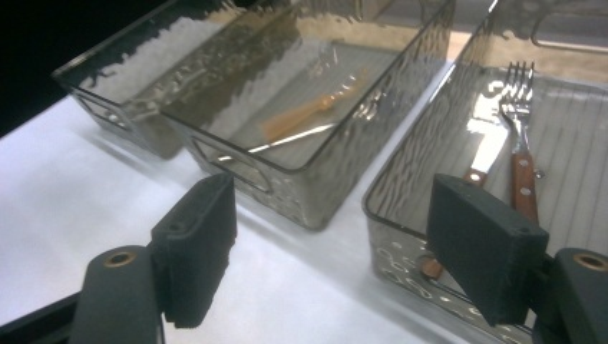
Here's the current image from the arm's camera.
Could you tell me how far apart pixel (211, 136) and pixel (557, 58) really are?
31.9 cm

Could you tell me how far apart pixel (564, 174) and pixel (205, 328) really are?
28.4 cm

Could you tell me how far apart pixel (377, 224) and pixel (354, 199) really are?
10.0 cm

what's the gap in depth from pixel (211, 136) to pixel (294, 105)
12.6 cm

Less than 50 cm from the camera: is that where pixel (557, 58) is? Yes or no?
yes

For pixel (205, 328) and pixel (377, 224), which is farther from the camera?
pixel (205, 328)

